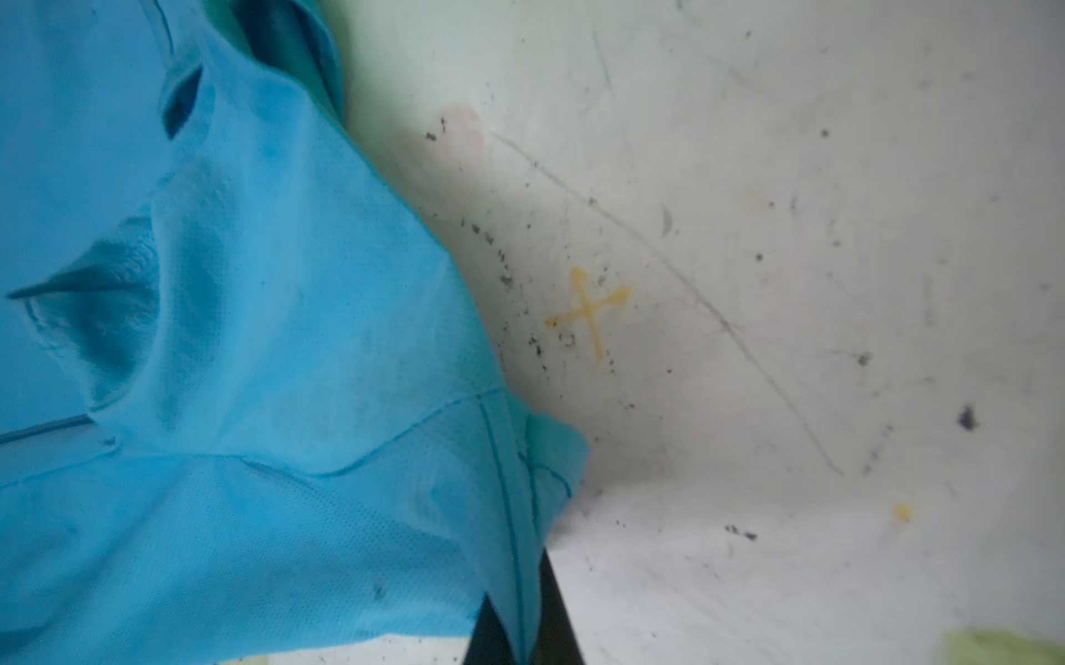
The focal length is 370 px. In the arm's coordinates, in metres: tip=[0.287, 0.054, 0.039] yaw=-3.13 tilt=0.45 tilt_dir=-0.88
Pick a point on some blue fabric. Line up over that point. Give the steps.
Blue fabric: pixel (312, 479)
Going straight down, the gripper lands at: (545, 502)
Gap right in the picture: about -0.078 m
Gap up in the picture: about 0.006 m
Picture right, in the arm's axes = (cos(yaw), sin(yaw)) = (cos(-3.13), sin(-3.13)) = (-1.000, -0.012)
Picture up, in the arm's axes = (-sin(yaw), cos(yaw)) = (0.012, -1.000)
Move = gap right * picture right + gap up * picture up = -0.078 * (-1.000, -0.012) + 0.006 * (0.012, -1.000) = (0.078, -0.005) m
Goal = tip + move = (0.287, 0.054) + (0.078, -0.005) = (0.365, 0.049) m
Length of the move = sqrt(0.078^2 + (-0.005)^2) = 0.078 m
Already lined up (within 0.02 m)? 0.078 >= 0.02, so no
